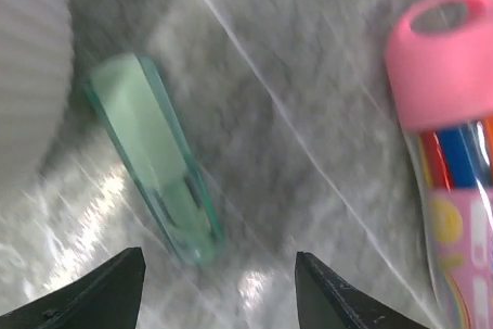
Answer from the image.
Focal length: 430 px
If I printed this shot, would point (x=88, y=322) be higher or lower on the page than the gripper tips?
lower
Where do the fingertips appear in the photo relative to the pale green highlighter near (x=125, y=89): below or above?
below
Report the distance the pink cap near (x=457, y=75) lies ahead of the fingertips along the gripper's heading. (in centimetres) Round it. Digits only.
4
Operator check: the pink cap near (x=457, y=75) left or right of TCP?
right
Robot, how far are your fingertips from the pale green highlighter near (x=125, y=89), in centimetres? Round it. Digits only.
7
